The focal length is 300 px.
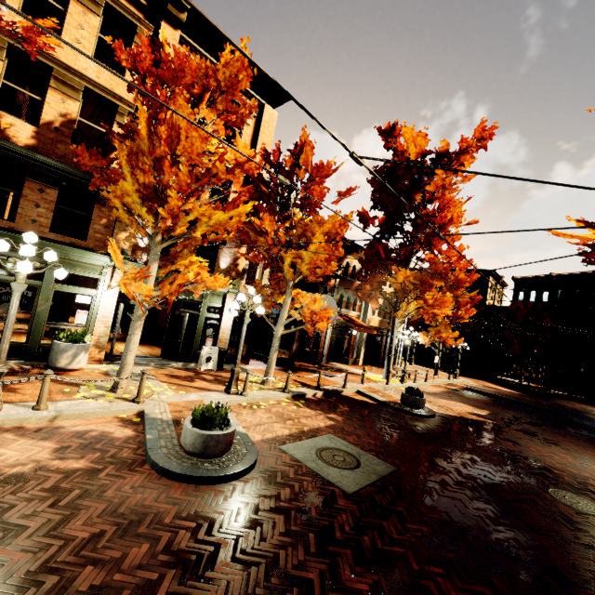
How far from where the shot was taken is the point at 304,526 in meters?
4.55

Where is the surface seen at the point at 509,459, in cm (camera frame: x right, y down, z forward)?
(654, 500, 916)

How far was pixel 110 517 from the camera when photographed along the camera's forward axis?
4031mm

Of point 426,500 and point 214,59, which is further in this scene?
point 214,59

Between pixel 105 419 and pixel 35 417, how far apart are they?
1255 mm

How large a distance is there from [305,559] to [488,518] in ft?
13.3

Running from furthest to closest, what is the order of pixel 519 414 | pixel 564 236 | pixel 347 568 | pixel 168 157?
1. pixel 519 414
2. pixel 564 236
3. pixel 168 157
4. pixel 347 568

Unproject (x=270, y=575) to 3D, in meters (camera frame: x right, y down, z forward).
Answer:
(-0.33, 3.36, 3.61)

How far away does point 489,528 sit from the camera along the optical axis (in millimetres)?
5391

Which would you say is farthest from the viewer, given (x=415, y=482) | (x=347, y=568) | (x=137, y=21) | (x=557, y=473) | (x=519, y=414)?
(x=519, y=414)

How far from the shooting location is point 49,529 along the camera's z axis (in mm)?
3672

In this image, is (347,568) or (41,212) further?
(41,212)

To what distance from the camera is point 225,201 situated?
45.6ft

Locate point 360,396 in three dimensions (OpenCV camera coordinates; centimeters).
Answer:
(294, 464, 1393)

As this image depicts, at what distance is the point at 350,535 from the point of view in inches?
179

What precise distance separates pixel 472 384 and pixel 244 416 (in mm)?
25636

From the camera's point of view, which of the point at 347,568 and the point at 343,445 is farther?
the point at 343,445

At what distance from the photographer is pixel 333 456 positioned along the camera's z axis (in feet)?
23.4

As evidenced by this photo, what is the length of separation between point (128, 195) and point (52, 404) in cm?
529

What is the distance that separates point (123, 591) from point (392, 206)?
1934 centimetres

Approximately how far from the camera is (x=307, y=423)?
9047mm

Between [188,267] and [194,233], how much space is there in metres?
1.05

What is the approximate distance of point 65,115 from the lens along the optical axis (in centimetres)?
952
